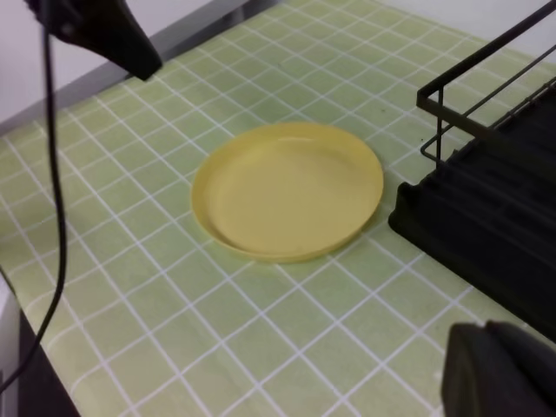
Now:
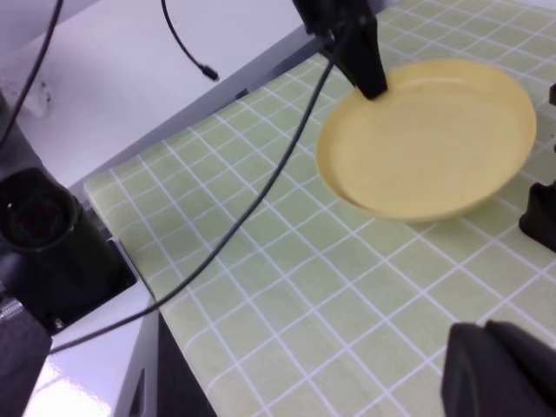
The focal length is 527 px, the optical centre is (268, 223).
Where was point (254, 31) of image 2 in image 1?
[142, 14]
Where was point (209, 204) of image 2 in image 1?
[83, 193]
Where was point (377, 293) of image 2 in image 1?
[254, 287]
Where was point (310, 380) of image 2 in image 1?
[182, 377]
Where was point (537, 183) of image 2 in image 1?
[404, 183]
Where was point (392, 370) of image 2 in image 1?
[264, 364]
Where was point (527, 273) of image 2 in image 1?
[393, 268]
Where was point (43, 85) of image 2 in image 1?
out of view
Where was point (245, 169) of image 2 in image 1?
[125, 158]
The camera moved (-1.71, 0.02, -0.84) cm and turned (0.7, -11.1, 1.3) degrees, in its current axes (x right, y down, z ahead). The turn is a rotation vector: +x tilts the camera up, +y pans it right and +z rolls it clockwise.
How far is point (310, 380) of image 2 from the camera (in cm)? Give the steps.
Same point in image 1: (182, 377)
Lens distortion: small
Without the rotation = (182, 377) rotated by (-0.7, 11.1, -1.3) degrees = (288, 383)
Disparity in x = 288 - 310 = -22 px
Pixels from centre = 288 - 268 = 20 px
Depth = (focal length * move right - pixels from centre * move ahead) / disparity = (527 * (-1.71) - 20 * (-0.84)) / (-22) = (-901.17 - (-16.8)) / (-22) = -884.37 / (-22) = 40.2 cm
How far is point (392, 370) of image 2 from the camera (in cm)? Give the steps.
Same point in image 1: (264, 364)
Lens distortion: small
Without the rotation = (264, 364) rotated by (-0.7, 11.1, -1.3) degrees = (371, 372)
Disparity in x = 371 - 392 = -21 px
Pixels from centre = 371 - 268 = 103 px
Depth = (focal length * move right - pixels from centre * move ahead) / disparity = (527 * (-1.71) - 103 * (-0.84)) / (-21) = (-901.17 - (-86.52)) / (-21) = -814.65 / (-21) = 38.8 cm
